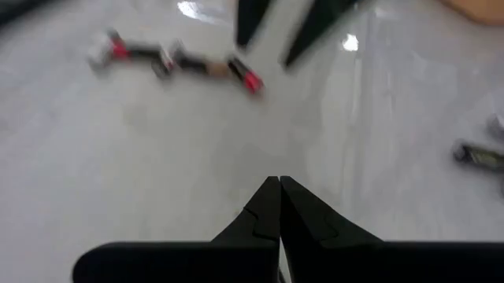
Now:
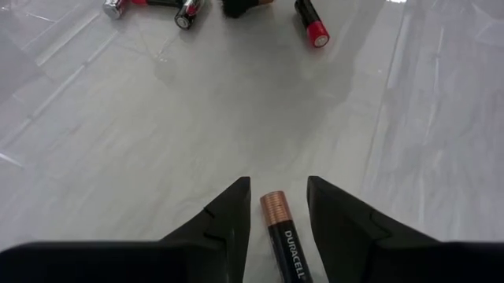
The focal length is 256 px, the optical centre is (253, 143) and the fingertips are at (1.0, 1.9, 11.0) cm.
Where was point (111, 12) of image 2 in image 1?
[94, 65]
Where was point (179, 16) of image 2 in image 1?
[159, 69]
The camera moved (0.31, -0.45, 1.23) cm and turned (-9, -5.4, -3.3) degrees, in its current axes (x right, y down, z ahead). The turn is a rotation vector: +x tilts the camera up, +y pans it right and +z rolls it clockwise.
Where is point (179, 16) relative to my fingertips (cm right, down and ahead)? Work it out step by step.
Match in image 1: (159, 69)
Lens distortion: small
Without the rotation = (159, 69) rotated by (9, 5.4, 3.3) degrees = (186, 21)
Parallax in x = 186 - 179 = 7 px, too small to triangulate
Depth ≈ 20.4 cm
Right of the camera = (x - centre x) · depth / focal length = (179 - 253) · 20.4 / 256 = -5.9 cm
Down from the camera = (y - centre y) · depth / focal length = (16 - 143) · 20.4 / 256 = -10.1 cm
Offset = (right, down, depth) - fingertips = (-5.9, -10.1, 20.4) - (1.0, 1.9, 11.0) = (-6.9, -12.0, 9.4) cm
If I closed now, would that point be between the fingertips? no
